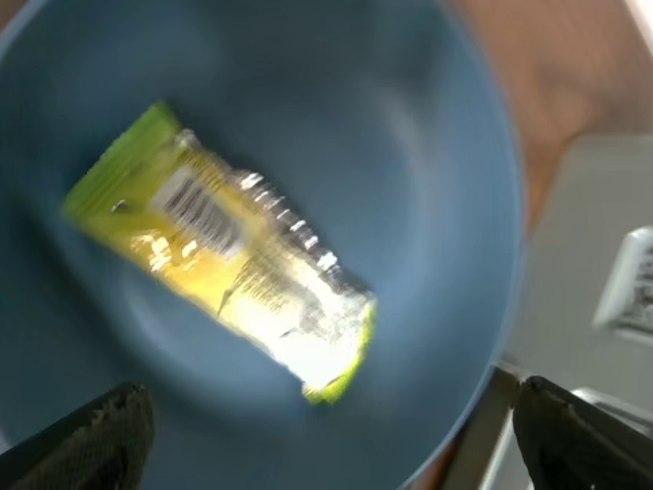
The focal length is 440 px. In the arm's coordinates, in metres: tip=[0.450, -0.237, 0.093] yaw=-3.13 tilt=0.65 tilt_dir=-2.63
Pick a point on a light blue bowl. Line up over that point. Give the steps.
Light blue bowl: at (336, 93)
Spot straight below the gripper: (220, 319)
Error right in the image ≈ 0.061 m
Error up in the image ≈ 0.082 m
Image right, in the arm's axes = (cos(yaw), sin(yaw)) = (cos(-3.13), sin(-3.13)) = (-1.000, -0.012)
Image up, in the arm's axes = (-sin(yaw), cos(yaw)) = (0.012, -1.000)
Move = error right · image right + error up · image up = 0.061 · (-1.000, -0.012) + 0.082 · (0.012, -1.000) = (-0.060, -0.083) m
Goal = tip + move = (0.450, -0.237) + (-0.060, -0.083) = (0.390, -0.320) m
Length of the move = √((-0.060)² + (-0.083)²) = 0.102 m
Lined up before moving (within 0.02 m)? 0.102 ≥ 0.02, so no
